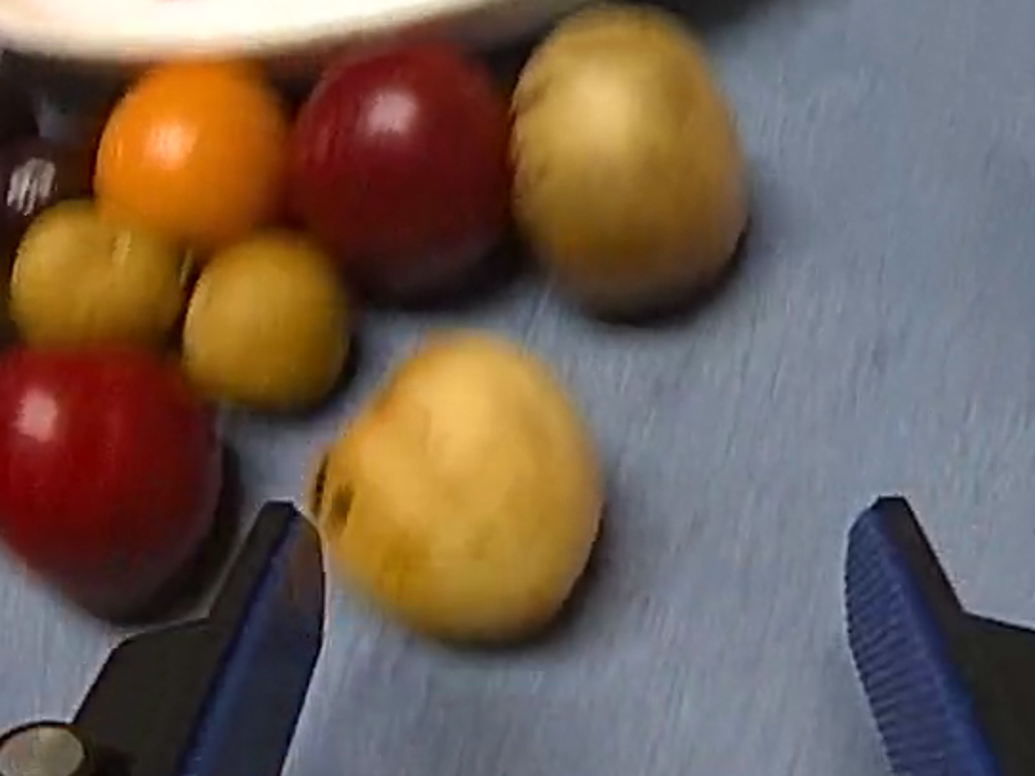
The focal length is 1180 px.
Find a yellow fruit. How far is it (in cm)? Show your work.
Pixel: (462, 511)
Endpoints: (378, 611), (563, 388)
Apparent span = √((563 − 378)² + (611 − 388)²) = 290 px
True span ≈ 3.7 cm
Distance from the camera = focal length × true span / apparent span = 1180 × 3.7 / 290 = 15.1 cm
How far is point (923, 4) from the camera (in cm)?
23.7
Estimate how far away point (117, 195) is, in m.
0.189
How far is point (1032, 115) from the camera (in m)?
0.212
